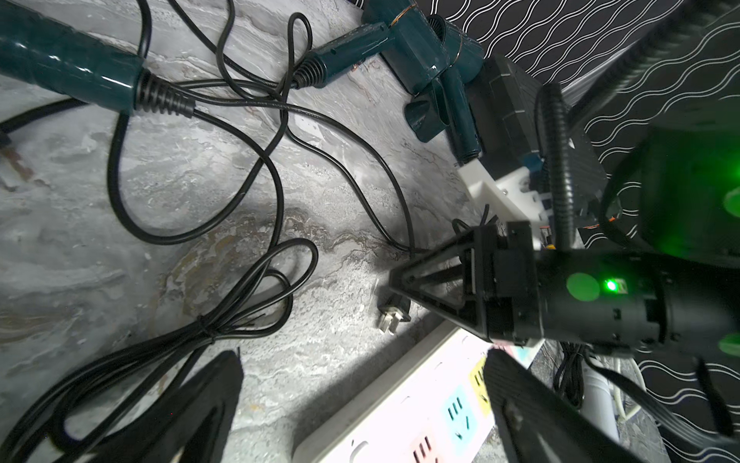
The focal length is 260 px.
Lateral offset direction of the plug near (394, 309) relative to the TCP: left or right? Right
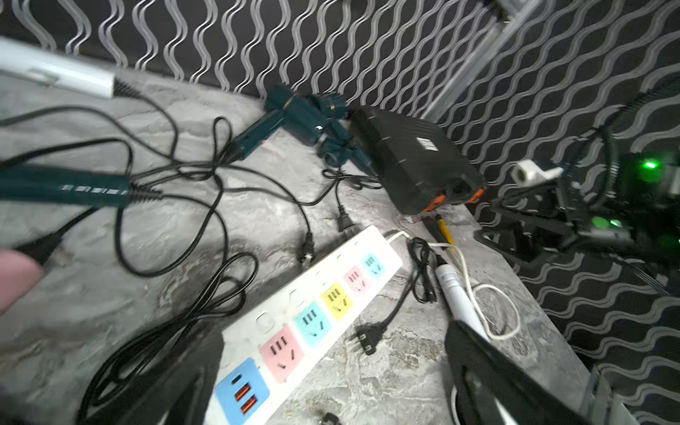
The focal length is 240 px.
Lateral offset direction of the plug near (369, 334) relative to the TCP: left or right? Right
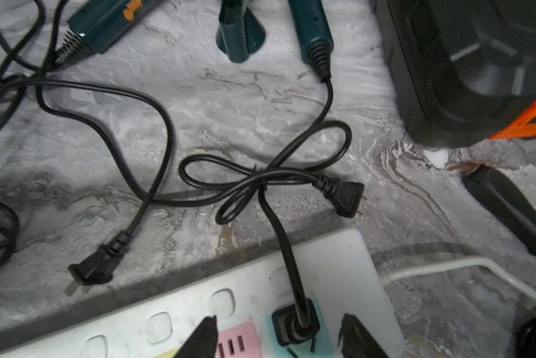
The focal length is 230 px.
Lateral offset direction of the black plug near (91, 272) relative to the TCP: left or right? Left
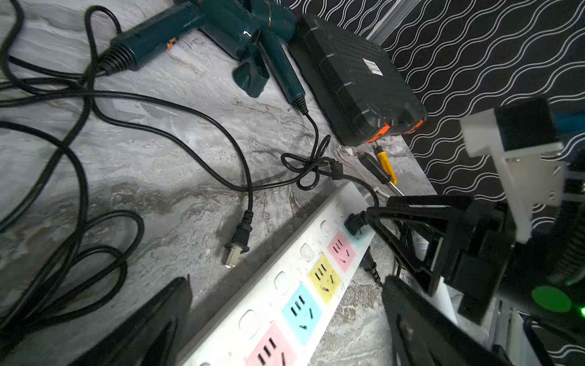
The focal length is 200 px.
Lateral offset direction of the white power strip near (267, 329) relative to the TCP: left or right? Left
